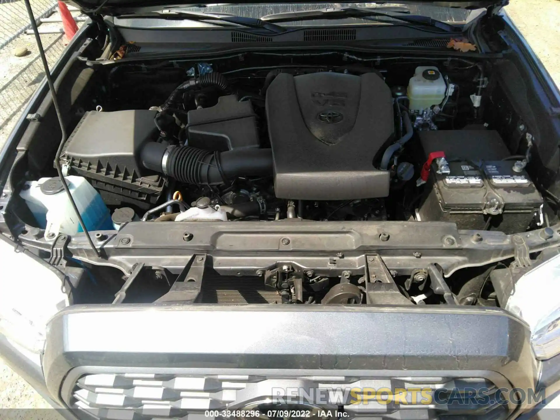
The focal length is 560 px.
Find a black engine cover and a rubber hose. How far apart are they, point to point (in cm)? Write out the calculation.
Black engine cover: at (329, 135), depth ≈ 141.3 cm
Rubber hose: at (206, 163), depth ≈ 144.6 cm
Gap in the image plane ≈ 31.9 cm
Depth gap = 144.6 - 141.3 = 3.3 cm
Straight-line distance = √(gap in the image plane² + depth gap²) = √(31.9² + 3.3²) = 32.1 cm
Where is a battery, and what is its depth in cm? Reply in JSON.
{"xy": [477, 184], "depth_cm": 140.3}
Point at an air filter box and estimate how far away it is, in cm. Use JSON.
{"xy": [115, 155], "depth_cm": 147.5}
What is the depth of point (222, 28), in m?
1.844
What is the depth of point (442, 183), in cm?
141.8
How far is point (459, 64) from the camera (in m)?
1.753
